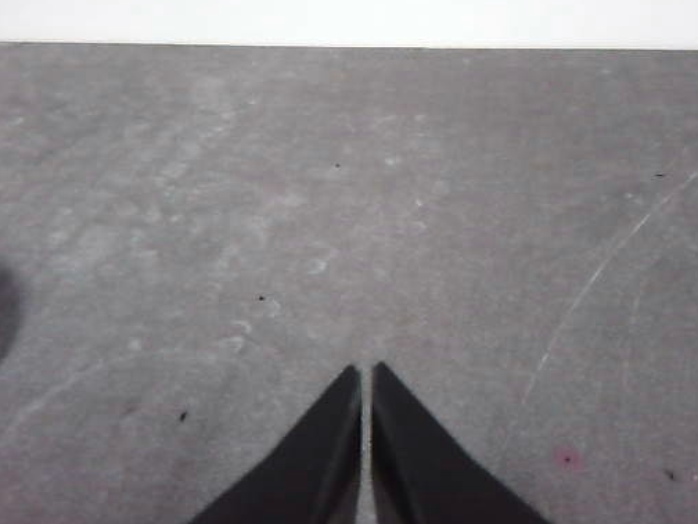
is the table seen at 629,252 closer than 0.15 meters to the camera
No.
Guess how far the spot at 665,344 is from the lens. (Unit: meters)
Approximately 0.30 meters.
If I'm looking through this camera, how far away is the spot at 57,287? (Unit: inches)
Approximately 14 inches.
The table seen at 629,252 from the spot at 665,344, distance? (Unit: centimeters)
Approximately 8 centimeters.
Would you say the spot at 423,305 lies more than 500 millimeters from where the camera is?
No.
